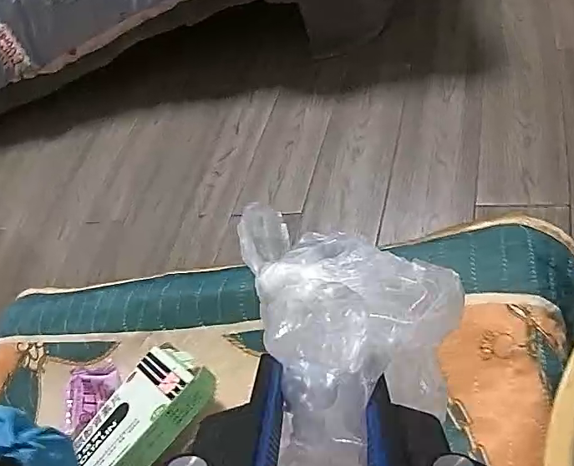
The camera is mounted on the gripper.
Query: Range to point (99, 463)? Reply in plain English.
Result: Maybe 29 cm.
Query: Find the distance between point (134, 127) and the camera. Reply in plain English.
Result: The depth is 106 cm.
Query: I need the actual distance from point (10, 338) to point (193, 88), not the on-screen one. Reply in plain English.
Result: Around 72 cm, point to point.
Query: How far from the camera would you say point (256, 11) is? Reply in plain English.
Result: It's 112 cm away.
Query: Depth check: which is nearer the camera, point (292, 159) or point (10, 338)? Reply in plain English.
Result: That would be point (10, 338).
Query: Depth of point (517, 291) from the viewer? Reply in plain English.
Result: That's 27 cm.
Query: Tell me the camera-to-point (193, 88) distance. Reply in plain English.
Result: 104 cm.
